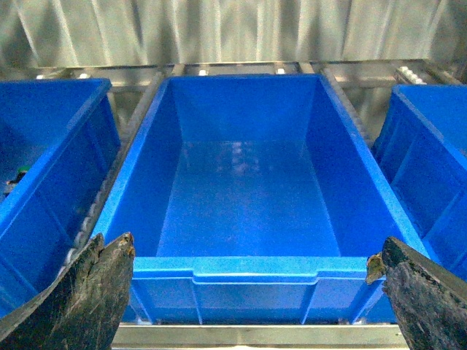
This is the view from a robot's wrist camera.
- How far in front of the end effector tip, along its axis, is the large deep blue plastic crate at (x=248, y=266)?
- About 5.3 in.
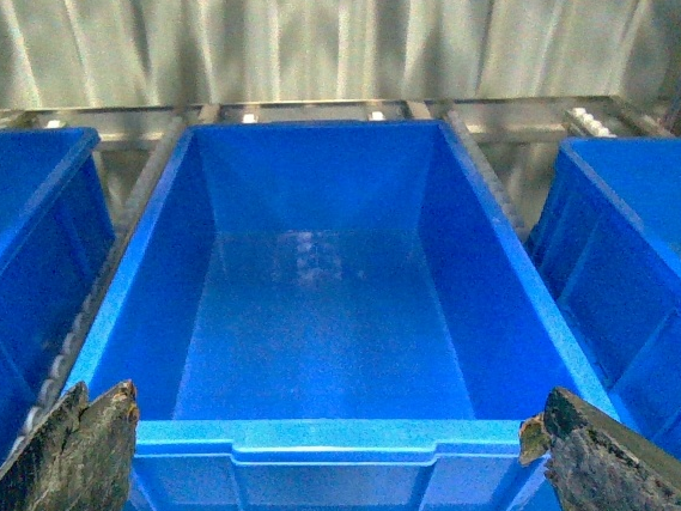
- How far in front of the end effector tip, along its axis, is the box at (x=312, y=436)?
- About 5.3 in.
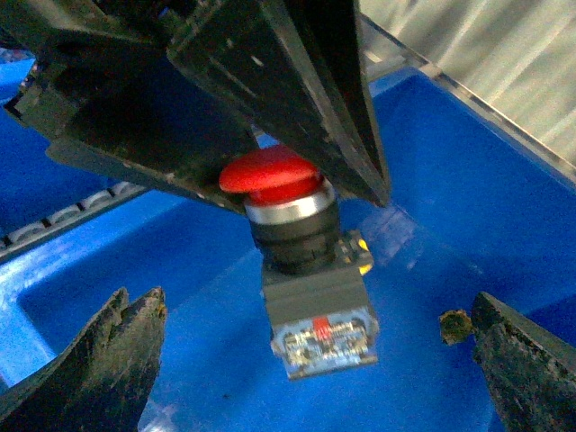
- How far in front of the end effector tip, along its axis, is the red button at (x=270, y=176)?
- About 0.5 in.
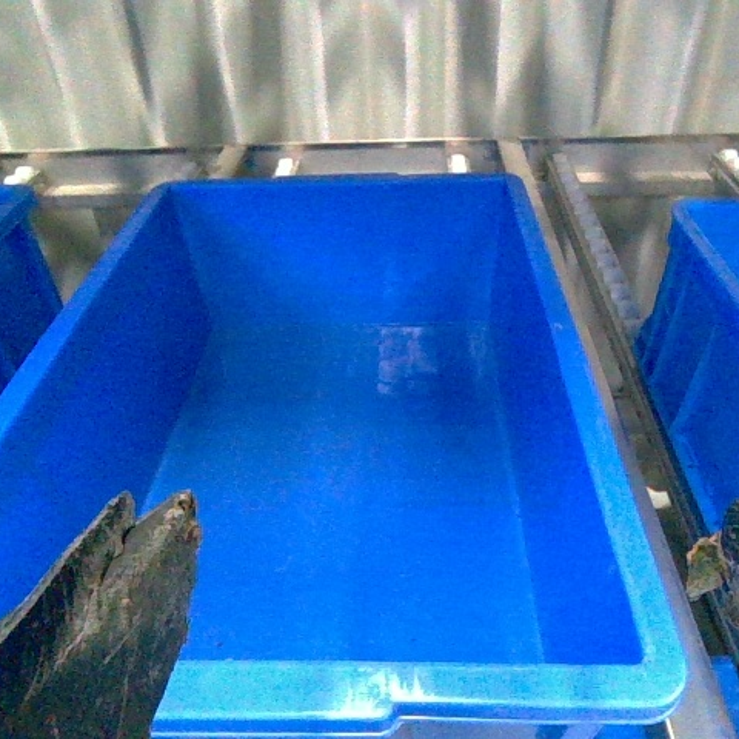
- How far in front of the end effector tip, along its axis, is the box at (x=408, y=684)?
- About 2.5 in.
